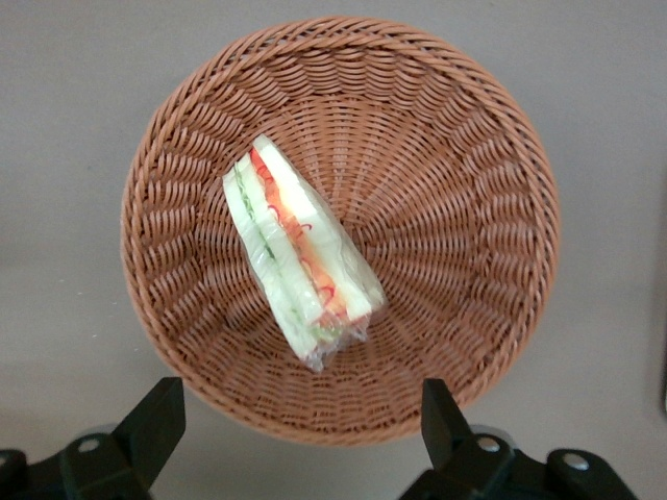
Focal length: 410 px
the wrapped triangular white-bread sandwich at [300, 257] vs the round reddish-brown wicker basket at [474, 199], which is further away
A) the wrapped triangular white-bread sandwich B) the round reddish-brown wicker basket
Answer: B) the round reddish-brown wicker basket
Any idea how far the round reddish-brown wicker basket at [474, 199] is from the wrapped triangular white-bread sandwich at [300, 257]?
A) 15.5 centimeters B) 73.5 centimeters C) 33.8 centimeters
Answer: A) 15.5 centimeters
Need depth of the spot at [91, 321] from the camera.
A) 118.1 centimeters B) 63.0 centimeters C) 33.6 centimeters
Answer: C) 33.6 centimeters
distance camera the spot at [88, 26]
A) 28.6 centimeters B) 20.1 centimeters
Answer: A) 28.6 centimeters
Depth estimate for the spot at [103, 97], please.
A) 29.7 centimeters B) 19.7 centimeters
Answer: A) 29.7 centimeters
